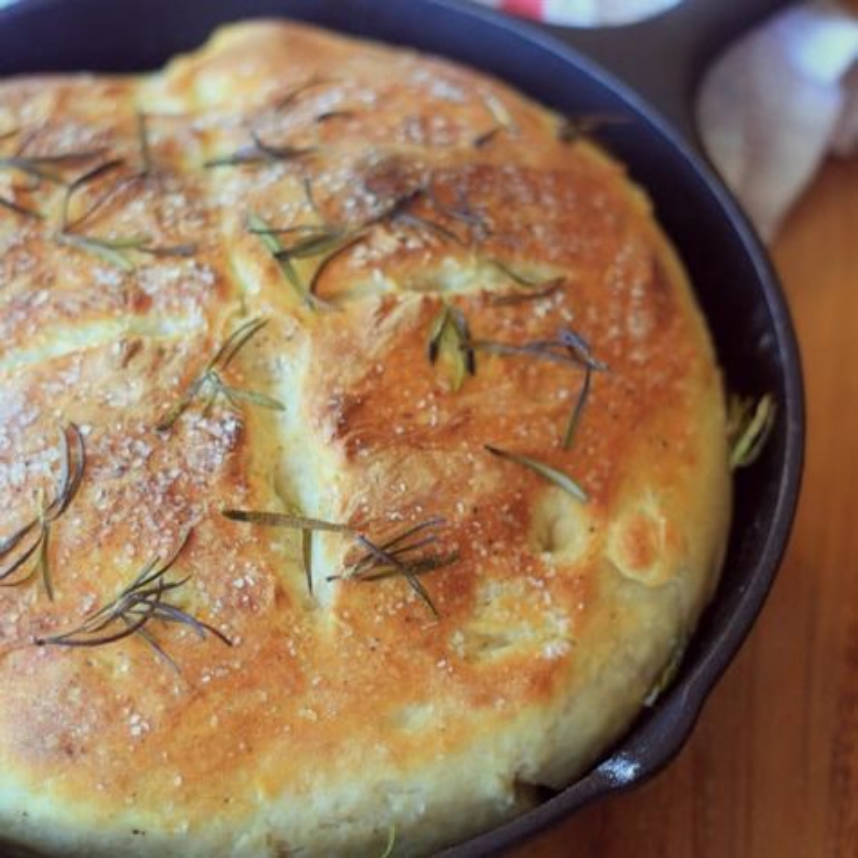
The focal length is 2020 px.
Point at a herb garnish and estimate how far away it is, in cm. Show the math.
Pixel: (373, 551)
Opposite edges: (221, 511), (453, 562)
Apparent size = sqrt((453 - 221)^2 + (562 - 511)^2) = 238 px
Actual size: about 6.3 cm
Depth = focal length * actual size / apparent size = 2020 * 6.3 / 238 = 53.5 cm
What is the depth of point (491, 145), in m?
0.627
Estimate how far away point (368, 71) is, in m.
0.653
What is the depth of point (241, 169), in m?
0.608
